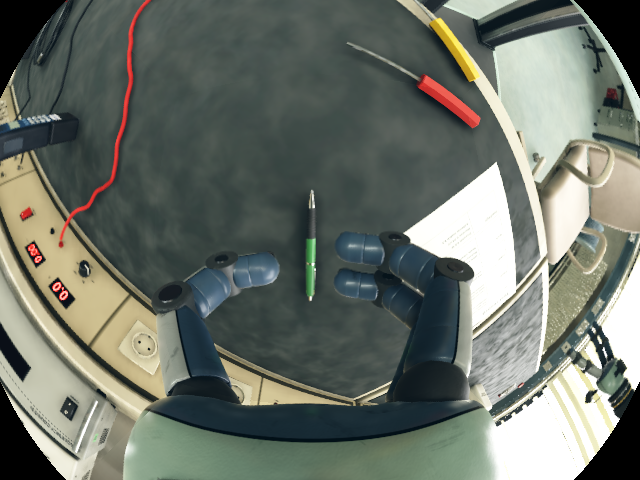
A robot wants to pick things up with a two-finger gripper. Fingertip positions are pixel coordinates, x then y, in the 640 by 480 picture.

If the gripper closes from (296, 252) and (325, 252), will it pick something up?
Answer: Yes

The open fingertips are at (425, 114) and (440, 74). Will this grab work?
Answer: Yes

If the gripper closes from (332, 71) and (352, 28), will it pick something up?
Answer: No

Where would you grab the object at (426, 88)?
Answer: [[411, 96], [423, 69]]

